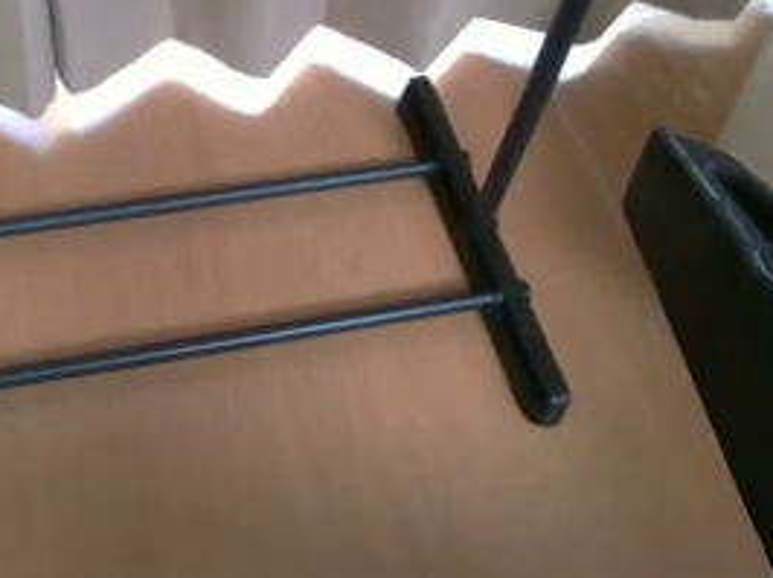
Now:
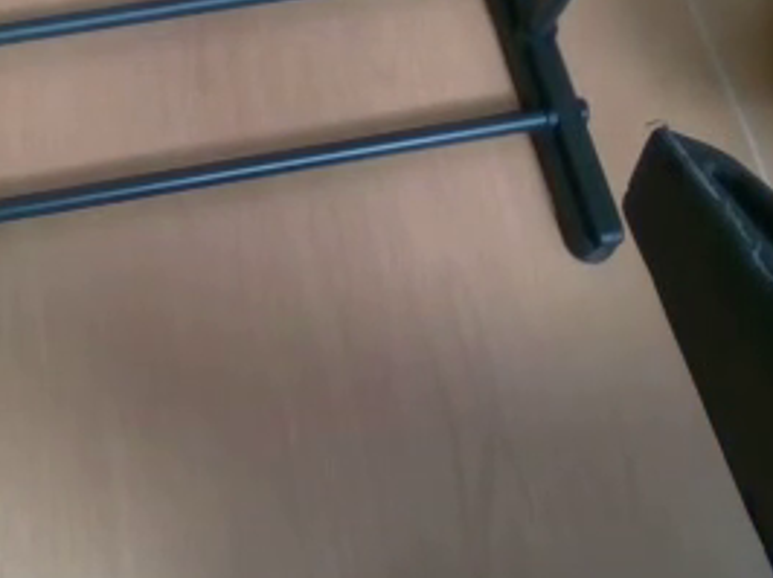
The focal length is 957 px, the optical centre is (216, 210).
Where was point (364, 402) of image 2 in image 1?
[341, 554]
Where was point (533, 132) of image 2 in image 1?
[483, 309]
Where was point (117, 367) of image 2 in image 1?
[109, 522]
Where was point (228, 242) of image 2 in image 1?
[212, 408]
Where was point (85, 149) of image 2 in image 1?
[84, 325]
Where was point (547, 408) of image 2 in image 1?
[512, 559]
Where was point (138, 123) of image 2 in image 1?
[131, 303]
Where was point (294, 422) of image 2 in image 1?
[276, 574]
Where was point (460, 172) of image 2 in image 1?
[420, 347]
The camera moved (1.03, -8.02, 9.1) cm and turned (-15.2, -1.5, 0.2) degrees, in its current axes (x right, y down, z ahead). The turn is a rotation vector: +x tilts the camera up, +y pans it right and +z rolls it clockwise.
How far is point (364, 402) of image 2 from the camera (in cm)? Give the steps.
Same point in image 1: (341, 554)
Lens distortion: small
Corrected for the turn = (341, 554) rotated by (15.2, 1.5, -0.2) degrees = (360, 287)
Disparity in y = 287 - 402 = -115 px
Pixels from centre = 287 - 210 = 77 px
Depth = (focal length · move down - pixels from centre · move ahead) / disparity = (957 · (-8.02) - 77 · 9.1) / (-115) = (-7675.14 - 700.7) / (-115) = -8375.84 / (-115) = 72.8 cm
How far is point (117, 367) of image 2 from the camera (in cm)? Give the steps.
Same point in image 1: (109, 522)
Lens distortion: small
Corrected for the turn = (109, 522) rotated by (15.2, 1.5, -0.2) degrees = (140, 258)
Disparity in y = 258 - 367 = -109 px
Pixels from centre = 258 - 210 = 48 px
Depth = (focal length · move down - pixels from centre · move ahead) / disparity = (957 · (-8.02) - 48 · 9.1) / (-109) = (-7675.14 - 436.8) / (-109) = -8111.94 / (-109) = 74.4 cm
